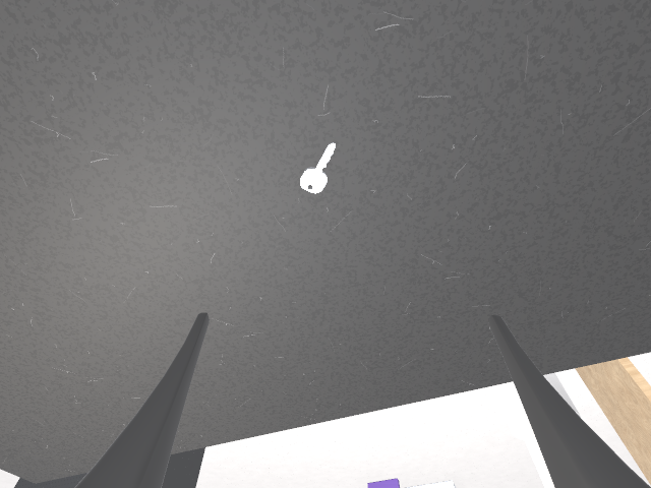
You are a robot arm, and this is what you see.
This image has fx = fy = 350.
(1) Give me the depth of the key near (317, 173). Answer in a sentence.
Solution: The key near (317, 173) sits 27 centimeters from the camera.
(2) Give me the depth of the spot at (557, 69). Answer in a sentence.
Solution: The spot at (557, 69) sits 23 centimeters from the camera.
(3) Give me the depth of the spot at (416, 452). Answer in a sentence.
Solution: The spot at (416, 452) sits 250 centimeters from the camera.
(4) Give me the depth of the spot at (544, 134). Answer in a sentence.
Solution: The spot at (544, 134) sits 25 centimeters from the camera.
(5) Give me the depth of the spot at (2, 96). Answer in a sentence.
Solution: The spot at (2, 96) sits 23 centimeters from the camera.
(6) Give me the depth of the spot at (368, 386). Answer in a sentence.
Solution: The spot at (368, 386) sits 45 centimeters from the camera.
